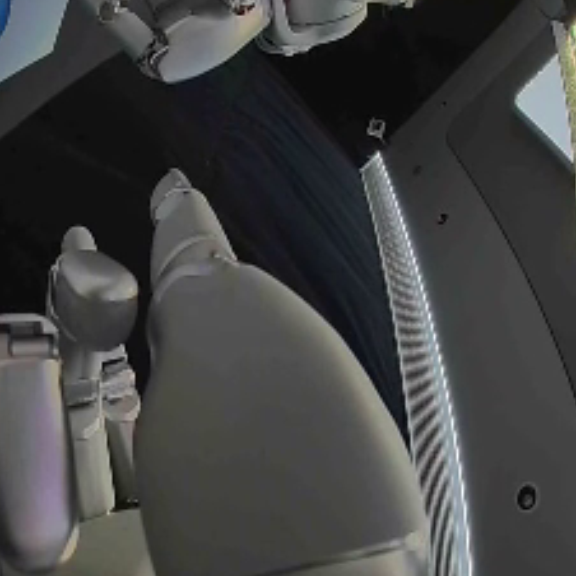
(1) What's the camera's distance to the spot at (314, 256) in meters?
Solution: about 1.66 m
(2) Judging by depth only, is the spot at (309, 177) nearer to the viewer than the spot at (370, 205)?
Solution: yes
(3) In terms of depth, which comes first from the camera: the spot at (363, 258) or the spot at (396, 220)?
Solution: the spot at (363, 258)
(4) Between the spot at (327, 276) and the spot at (373, 215), what's closest to the camera?
Solution: the spot at (327, 276)
